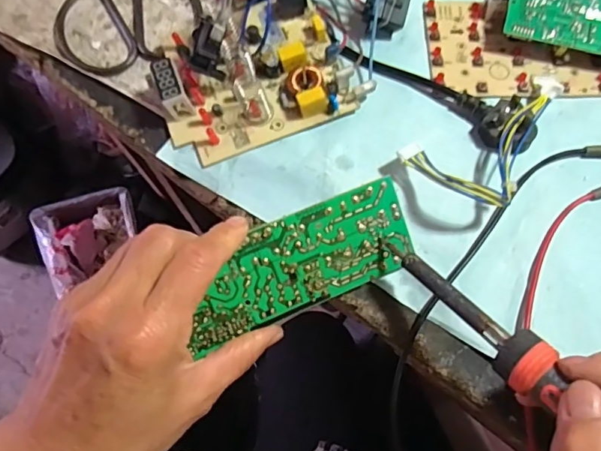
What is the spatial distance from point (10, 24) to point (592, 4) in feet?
1.389

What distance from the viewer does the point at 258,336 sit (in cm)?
27.8

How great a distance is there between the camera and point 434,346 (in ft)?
0.931

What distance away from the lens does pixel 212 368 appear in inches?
10.30

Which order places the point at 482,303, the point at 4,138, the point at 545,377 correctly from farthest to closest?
the point at 4,138, the point at 482,303, the point at 545,377

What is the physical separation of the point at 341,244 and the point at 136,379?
0.124 m

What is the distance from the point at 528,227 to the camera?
0.986ft

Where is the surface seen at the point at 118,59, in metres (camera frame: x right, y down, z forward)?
(-0.128, -0.120, 0.379)

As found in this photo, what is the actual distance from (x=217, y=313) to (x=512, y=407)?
0.556 feet

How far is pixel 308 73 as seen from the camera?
0.333m

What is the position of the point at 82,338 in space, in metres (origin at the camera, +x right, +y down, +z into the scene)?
(-0.091, 0.048, 0.227)

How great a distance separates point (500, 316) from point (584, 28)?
20.9 centimetres

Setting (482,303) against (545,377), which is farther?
(482,303)

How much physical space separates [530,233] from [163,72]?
0.829 ft

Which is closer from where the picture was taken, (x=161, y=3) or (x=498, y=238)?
(x=498, y=238)

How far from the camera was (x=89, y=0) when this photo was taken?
401 millimetres

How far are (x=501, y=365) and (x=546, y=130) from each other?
184 mm

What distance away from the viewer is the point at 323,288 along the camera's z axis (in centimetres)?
28.8

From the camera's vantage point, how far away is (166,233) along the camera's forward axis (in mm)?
250

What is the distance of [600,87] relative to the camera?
330 mm

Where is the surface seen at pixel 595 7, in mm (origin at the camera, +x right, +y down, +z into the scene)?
(206, -152, 326)

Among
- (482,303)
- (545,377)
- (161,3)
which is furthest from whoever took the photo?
(161,3)

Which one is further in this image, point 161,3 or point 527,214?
point 161,3
